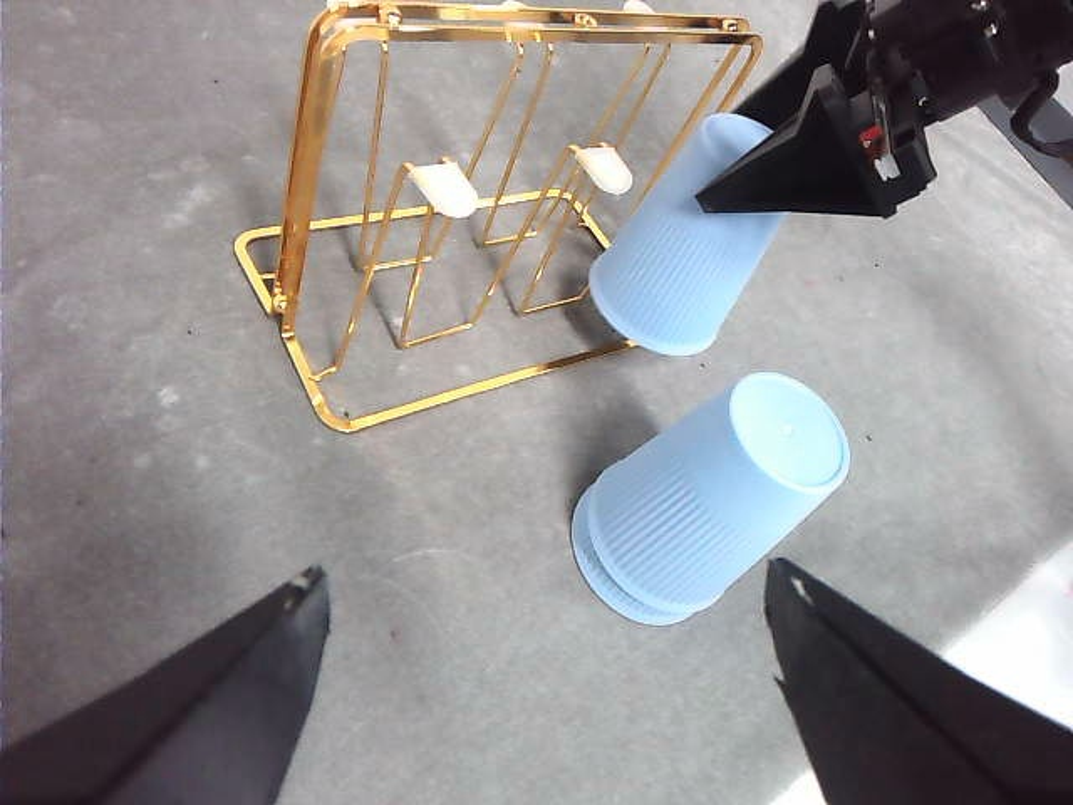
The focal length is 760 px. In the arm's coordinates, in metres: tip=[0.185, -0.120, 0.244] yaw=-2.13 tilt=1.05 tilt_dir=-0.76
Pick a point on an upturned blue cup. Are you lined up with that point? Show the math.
Upturned blue cup: pixel (679, 277)
Where the gripper would land if lowered straight down: below the picture
Offset right in the picture: about 0.112 m
Offset up in the picture: about 0.234 m
Picture right, in the arm's axes = (cos(yaw), sin(yaw)) = (cos(-2.13), sin(-2.13)) = (-0.531, -0.848)
Picture up, in the arm's axes = (-sin(yaw), cos(yaw)) = (0.848, -0.531)
Move = offset right * picture right + offset up * picture up = 0.112 * (-0.531, -0.848) + 0.234 * (0.848, -0.531) = (0.139, -0.219) m
Goal = tip + move = (0.185, -0.120) + (0.139, -0.219) = (0.324, -0.339) m
Distance to move = sqrt(0.139^2 + (-0.219)^2) = 0.259 m
Lined up (within 0.02 m)? 0.259 >= 0.02, so no
